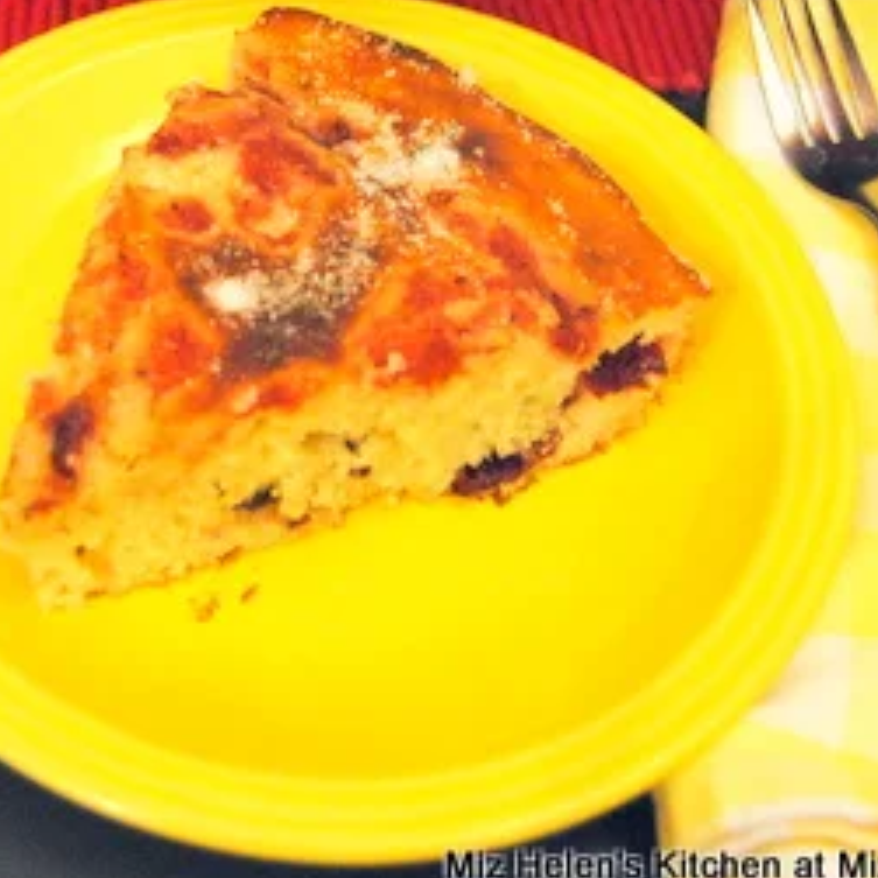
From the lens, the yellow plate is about 38 centimetres away.
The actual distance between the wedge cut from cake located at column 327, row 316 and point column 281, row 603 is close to 5 centimetres.
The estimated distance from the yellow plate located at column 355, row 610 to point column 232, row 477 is 3 centimetres.
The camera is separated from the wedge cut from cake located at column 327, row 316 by 39 centimetres.
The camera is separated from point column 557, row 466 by 40 centimetres.
